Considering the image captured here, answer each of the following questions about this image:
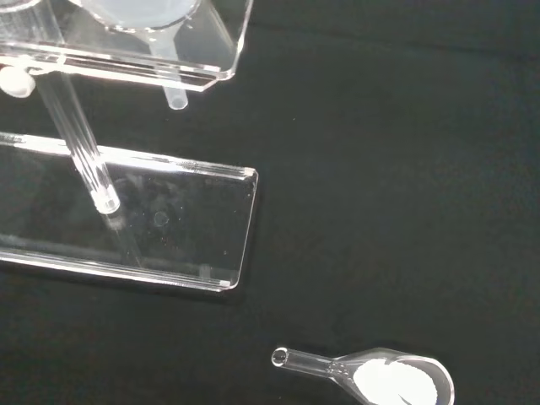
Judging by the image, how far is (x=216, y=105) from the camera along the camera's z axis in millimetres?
423

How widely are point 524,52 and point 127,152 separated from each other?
0.362 meters

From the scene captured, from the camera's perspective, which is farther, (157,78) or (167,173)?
(167,173)

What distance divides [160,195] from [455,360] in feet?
0.742

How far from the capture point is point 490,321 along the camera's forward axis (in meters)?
0.338

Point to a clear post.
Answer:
(80,152)

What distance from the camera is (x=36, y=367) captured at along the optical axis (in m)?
0.309

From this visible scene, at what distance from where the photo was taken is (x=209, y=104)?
0.424 m

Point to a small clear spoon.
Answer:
(371, 375)

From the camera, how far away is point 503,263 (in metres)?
0.360

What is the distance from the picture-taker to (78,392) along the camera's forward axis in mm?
303

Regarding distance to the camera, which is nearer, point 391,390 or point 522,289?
point 391,390

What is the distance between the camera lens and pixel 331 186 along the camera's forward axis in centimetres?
38.7

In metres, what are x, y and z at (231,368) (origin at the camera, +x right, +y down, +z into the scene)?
(-0.025, 0.100, 0.314)

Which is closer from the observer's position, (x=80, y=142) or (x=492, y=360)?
(x=80, y=142)

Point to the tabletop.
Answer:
[405, 169]

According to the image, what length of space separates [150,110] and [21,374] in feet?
0.701

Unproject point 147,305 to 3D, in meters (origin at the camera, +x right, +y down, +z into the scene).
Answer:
(-0.080, 0.066, 0.332)

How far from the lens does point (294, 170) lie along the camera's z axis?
0.393 meters

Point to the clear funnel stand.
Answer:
(126,228)
